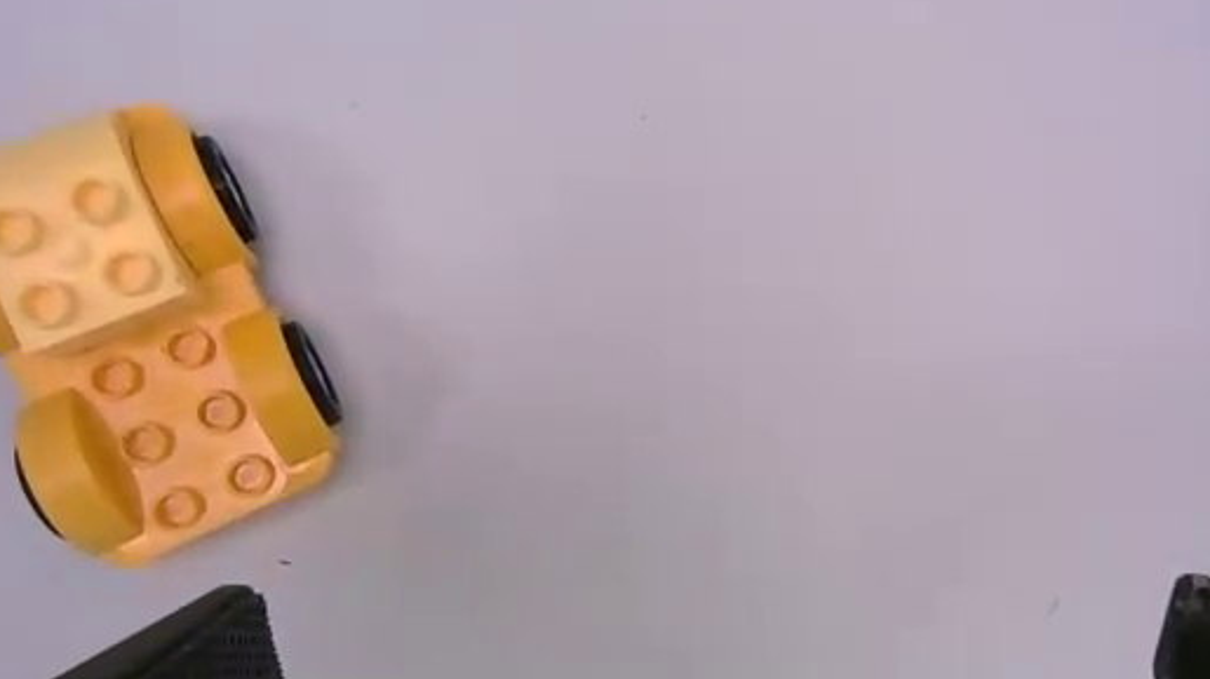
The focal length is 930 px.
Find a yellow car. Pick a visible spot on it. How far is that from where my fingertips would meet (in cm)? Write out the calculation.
Where the fingertips would meet: pixel (714, 635), depth ≈ 9.5 cm
Yellow car: pixel (146, 337), depth ≈ 20.2 cm
Forward = object depth − fingertip depth = 20.2 − 9.5 = 10.7 cm
Right of the fingertips ≈ -12.5 cm
Down from the fingertips ≈ -2.6 cm
Straight-line distance = √(forward² + right² + down²) = √(10.7² + (-12.5)² + (-2.6)²) = 16.7 cm
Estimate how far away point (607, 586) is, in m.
0.25
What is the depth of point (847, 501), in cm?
26.8
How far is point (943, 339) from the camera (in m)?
0.28
